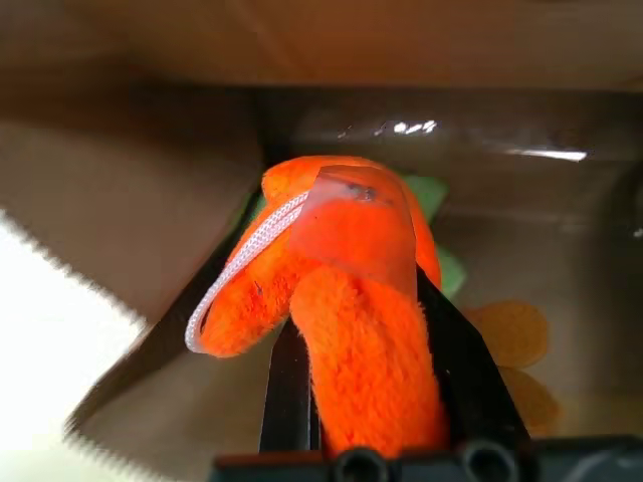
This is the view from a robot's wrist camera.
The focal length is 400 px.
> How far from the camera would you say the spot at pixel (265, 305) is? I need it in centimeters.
The spot at pixel (265, 305) sits about 8.7 cm away.
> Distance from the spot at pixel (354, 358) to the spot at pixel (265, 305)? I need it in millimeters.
Somewhere around 34 mm.
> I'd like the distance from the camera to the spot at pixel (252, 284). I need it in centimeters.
The camera is 9.0 cm from the spot at pixel (252, 284).
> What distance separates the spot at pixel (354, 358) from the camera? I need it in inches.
It's about 2.3 in away.
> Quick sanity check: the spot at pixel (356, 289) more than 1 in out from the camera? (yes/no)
Yes.
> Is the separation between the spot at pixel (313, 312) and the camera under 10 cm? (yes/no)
Yes.
